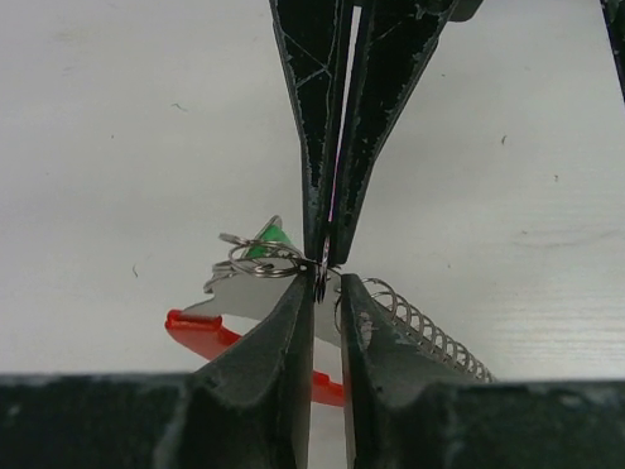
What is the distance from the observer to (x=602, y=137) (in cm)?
27.7

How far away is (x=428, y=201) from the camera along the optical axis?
0.950ft

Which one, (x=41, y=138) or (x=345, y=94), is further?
(x=41, y=138)

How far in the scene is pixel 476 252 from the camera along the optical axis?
268mm

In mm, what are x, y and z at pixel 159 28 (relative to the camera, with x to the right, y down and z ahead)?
(-135, -182, 435)

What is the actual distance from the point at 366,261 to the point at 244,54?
20.8 cm

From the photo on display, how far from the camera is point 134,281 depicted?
12.73 inches

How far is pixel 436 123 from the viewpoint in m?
0.312

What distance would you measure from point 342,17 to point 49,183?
0.357 metres

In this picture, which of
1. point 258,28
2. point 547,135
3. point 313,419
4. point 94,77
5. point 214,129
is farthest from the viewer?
point 94,77

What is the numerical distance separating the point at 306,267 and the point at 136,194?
0.251m

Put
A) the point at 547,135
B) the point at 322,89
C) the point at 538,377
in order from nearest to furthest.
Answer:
the point at 322,89
the point at 538,377
the point at 547,135

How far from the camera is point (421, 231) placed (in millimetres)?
283

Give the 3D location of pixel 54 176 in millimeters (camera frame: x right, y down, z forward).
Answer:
(-200, -45, 388)

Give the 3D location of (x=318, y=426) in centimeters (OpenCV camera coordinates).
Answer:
(0.3, 9.7, 25.3)

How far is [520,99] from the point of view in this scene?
30.3cm

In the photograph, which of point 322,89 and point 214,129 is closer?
point 322,89

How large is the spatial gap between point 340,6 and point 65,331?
11.78 inches

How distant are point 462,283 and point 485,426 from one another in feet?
0.796

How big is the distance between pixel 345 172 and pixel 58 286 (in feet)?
0.945

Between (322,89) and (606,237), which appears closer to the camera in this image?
(322,89)

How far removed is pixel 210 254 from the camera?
12.43 inches

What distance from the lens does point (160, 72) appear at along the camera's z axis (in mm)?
408
